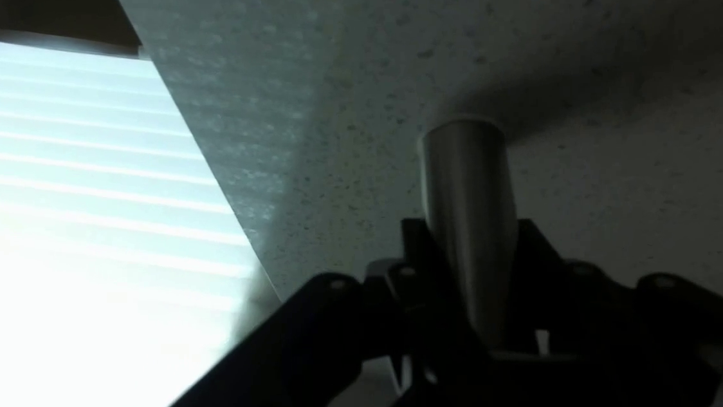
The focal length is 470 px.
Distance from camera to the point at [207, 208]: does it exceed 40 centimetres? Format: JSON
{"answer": true}
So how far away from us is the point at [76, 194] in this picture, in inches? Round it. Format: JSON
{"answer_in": 32}
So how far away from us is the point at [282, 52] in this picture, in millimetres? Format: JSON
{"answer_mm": 164}
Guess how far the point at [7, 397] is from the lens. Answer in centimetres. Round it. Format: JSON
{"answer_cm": 64}
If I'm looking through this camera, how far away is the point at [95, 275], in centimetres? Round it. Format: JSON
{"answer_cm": 73}
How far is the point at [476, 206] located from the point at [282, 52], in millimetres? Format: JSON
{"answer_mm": 85}
